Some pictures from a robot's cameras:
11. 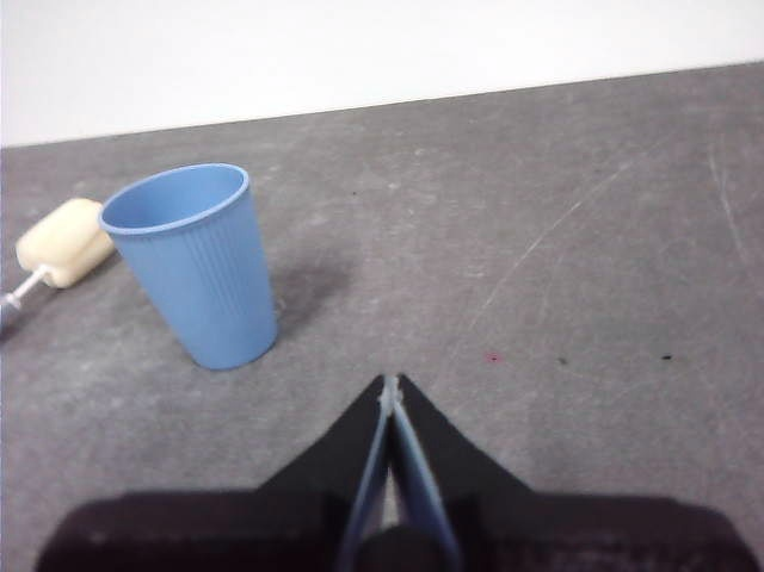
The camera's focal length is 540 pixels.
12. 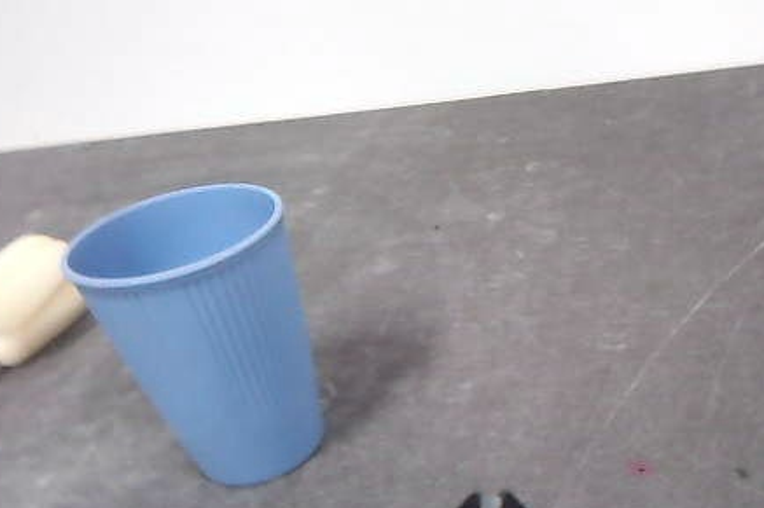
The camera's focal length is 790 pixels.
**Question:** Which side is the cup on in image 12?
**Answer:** left

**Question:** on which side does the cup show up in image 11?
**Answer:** left

